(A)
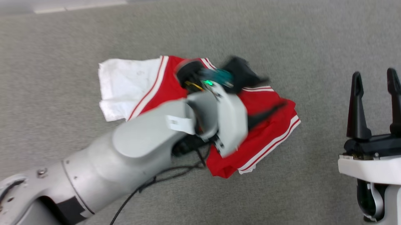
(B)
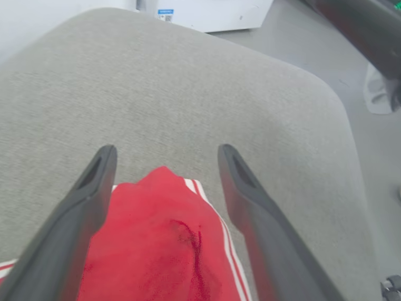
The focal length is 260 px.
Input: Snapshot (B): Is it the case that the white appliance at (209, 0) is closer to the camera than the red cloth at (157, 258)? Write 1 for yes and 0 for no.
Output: 0
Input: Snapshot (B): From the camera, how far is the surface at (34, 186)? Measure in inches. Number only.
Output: 8.6
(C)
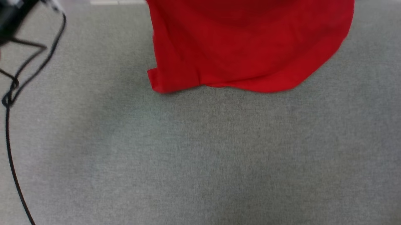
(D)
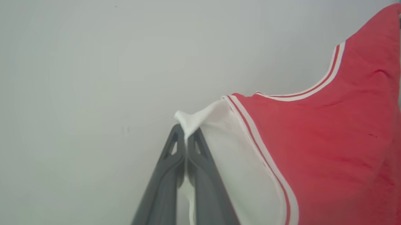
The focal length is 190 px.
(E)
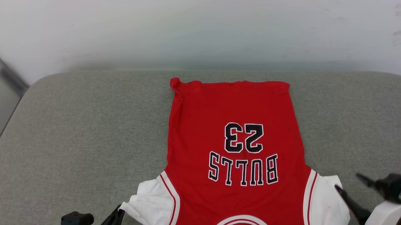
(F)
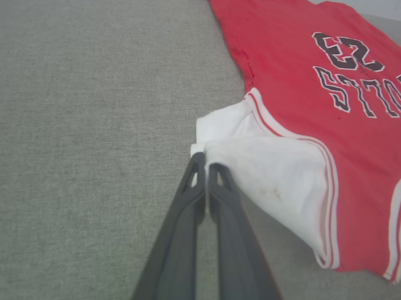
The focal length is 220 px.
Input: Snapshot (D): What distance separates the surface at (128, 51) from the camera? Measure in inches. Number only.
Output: 14.6
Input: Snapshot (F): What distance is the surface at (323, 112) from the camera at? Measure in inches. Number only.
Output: 8.5
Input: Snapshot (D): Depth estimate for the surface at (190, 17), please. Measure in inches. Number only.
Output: 16.1
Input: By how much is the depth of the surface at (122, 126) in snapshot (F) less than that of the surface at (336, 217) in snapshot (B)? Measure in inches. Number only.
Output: 4.5
